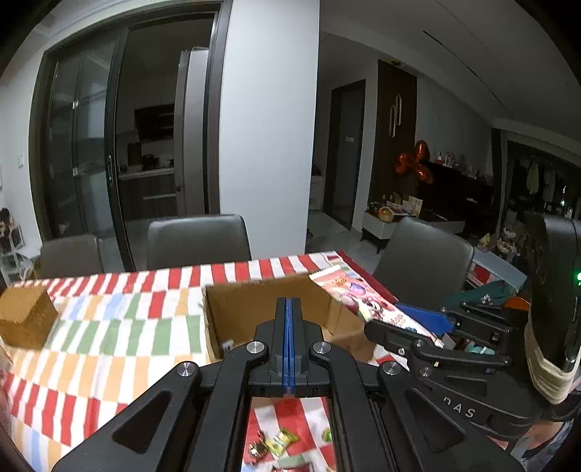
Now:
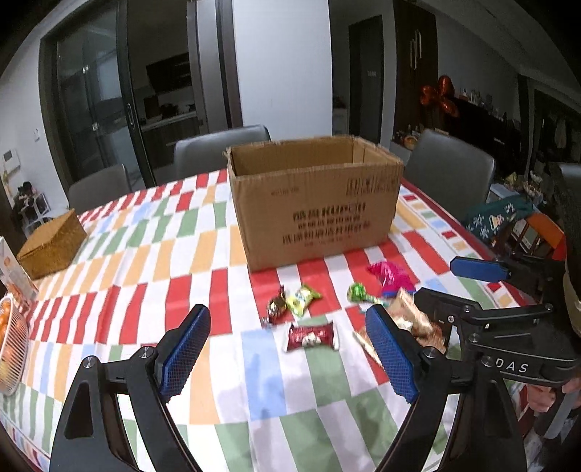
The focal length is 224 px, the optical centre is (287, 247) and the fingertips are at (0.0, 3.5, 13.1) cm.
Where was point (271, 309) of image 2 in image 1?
[253, 454]
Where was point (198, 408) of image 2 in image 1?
out of view
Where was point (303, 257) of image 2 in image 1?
[280, 398]
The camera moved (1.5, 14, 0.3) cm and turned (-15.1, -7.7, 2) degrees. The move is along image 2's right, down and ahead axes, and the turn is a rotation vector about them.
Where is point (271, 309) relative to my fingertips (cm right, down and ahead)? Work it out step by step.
Same point in image 1: (253, 454)
Lens distortion: too large to triangulate
Depth ≈ 26.2 cm
Right of the camera ≈ -1.9 cm
Down from the camera ≈ 7.6 cm
Offset = (right, down, depth) − fingertips = (-1.9, 7.6, 26.2) − (0.0, 3.5, 13.1) = (-1.9, 4.1, 13.1) cm
Would the fingertips close on that exact spot? no
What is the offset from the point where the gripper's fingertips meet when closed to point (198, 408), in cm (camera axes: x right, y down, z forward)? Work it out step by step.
Same point in image 1: out of view, so can't triangulate
Depth ≈ 18.2 cm
Right of the camera ≈ -9.8 cm
Down from the camera ≈ 17.5 cm
Offset = (right, down, depth) − fingertips = (-9.8, 17.5, 18.2) − (0.0, 3.5, 13.1) = (-9.8, 14.0, 5.1) cm
Would the fingertips close on that exact spot? no
